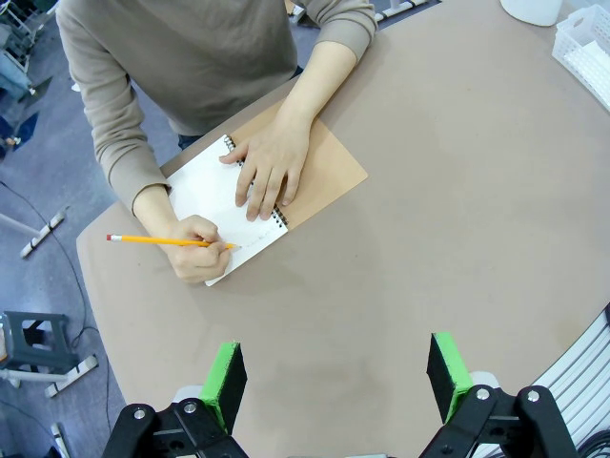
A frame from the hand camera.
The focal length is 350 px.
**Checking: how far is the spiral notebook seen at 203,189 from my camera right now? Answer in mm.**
Somewhere near 524 mm.

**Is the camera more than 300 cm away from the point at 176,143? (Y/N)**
N

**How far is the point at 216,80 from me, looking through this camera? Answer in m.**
The point at 216,80 sits about 0.579 m away.

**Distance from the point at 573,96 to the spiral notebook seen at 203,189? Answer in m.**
Straight line: 0.654 m.

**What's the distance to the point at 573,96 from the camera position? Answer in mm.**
433 mm, roughly.

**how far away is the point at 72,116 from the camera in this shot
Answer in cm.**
About 210.3 cm from the camera.

